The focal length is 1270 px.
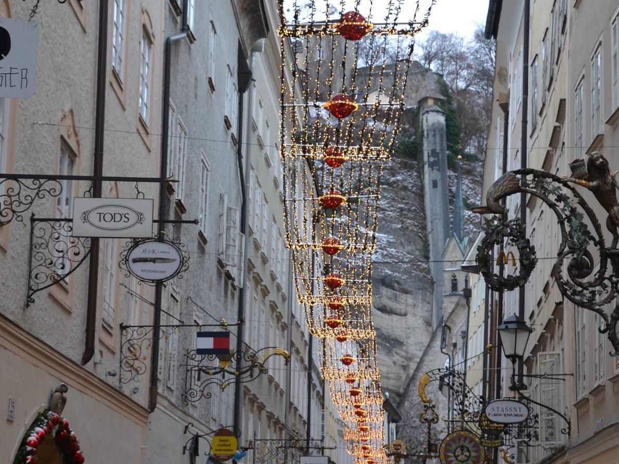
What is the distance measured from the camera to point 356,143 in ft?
261

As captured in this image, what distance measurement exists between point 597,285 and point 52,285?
5.95 m

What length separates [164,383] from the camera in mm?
21039

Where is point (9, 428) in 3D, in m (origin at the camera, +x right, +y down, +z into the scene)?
(-2.79, 1.82, 12.01)

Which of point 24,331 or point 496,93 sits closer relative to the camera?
point 24,331

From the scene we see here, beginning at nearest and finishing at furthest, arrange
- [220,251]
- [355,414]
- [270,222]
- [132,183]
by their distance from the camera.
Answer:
[132,183] < [220,251] < [270,222] < [355,414]

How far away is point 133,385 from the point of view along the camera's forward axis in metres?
18.4

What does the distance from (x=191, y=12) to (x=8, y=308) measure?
12.8m

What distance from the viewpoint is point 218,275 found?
89.1ft

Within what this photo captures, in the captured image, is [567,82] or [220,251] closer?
[567,82]

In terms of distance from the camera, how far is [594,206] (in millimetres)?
18137

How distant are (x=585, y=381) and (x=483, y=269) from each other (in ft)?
17.5

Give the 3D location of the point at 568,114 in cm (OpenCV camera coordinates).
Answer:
(437, -199, 2122)

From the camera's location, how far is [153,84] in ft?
64.6

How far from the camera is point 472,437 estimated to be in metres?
26.7

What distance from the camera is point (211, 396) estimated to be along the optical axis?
85.6 ft

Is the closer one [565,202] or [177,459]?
[565,202]

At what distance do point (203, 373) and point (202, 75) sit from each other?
5.80 meters

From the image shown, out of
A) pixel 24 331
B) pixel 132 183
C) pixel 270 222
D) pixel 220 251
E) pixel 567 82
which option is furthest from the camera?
pixel 270 222

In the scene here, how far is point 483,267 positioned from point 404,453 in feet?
126

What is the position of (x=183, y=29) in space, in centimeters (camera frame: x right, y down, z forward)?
(-221, -355, 2226)

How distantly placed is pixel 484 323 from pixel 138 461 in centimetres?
2834

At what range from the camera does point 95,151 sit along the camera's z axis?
50.0ft
